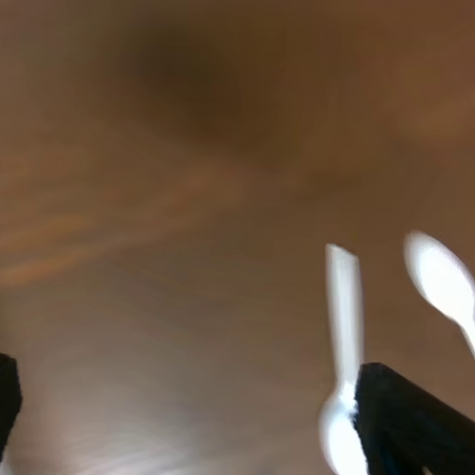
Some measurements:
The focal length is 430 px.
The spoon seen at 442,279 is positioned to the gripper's right.
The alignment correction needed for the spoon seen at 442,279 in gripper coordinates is 193 mm right and 92 mm down.
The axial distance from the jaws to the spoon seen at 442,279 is 208 mm.
